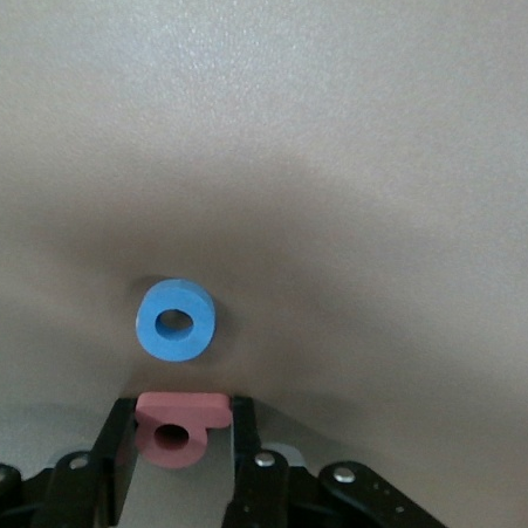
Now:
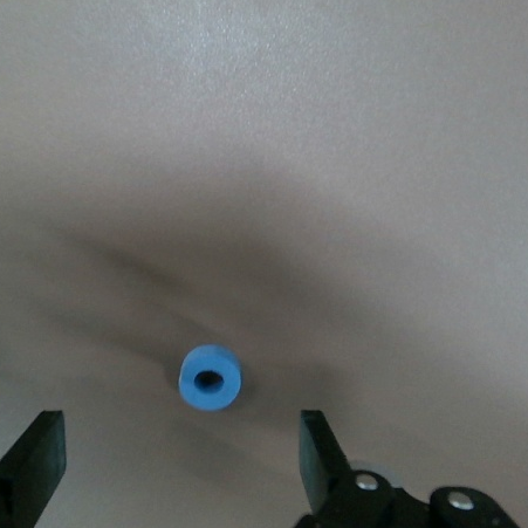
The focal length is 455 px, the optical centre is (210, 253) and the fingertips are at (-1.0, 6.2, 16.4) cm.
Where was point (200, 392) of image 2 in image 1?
[163, 338]
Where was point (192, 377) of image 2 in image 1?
[153, 316]
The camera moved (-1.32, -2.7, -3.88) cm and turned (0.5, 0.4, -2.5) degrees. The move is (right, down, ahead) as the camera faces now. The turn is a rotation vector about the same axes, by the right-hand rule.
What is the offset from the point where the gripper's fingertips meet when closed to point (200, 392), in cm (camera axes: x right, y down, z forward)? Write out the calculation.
Match in image 1: (163, 338)
Lens distortion: small
With the camera's turn undone = (163, 338) rotated by (-0.5, -0.4, 2.5) degrees = (156, 340)
Shift in y = 340 - 392 = -52 px
Pixels from centre = 340 - 253 = 87 px
Depth = (focal length * move down - pixels from centre * move ahead) / shift = (455 * (-2.7) - 87 * (-3.88)) / (-52) = (-1228.5 - (-337.56)) / (-52) = -890.94 / (-52) = 17.1 cm
Right of the camera = (x - centre x) * depth / focal length = (200 - 210) * 17.1 / 455 = -0.4 cm
Down from the camera = (y - centre y) * depth / focal length = (392 - 253) * 17.1 / 455 = 5.2 cm
Offset = (right, down, depth) - fingertips = (-0.4, 5.2, 17.1) - (-1.0, 6.2, 16.4) = (0.6, -1.0, 0.7) cm
Between the fingers? maybe
